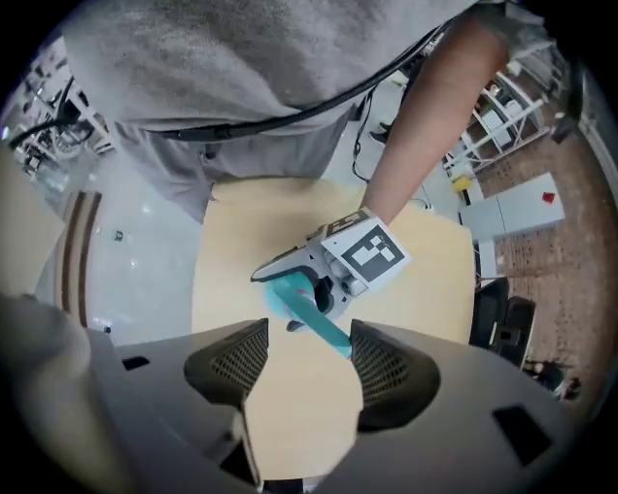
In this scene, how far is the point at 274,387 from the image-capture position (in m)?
0.31

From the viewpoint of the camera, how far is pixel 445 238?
0.51 m

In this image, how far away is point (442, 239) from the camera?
1.666 feet

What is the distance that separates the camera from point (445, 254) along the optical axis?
498 mm

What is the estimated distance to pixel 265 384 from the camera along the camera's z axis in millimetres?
315

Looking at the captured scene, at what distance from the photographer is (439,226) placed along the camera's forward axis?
1.668 feet
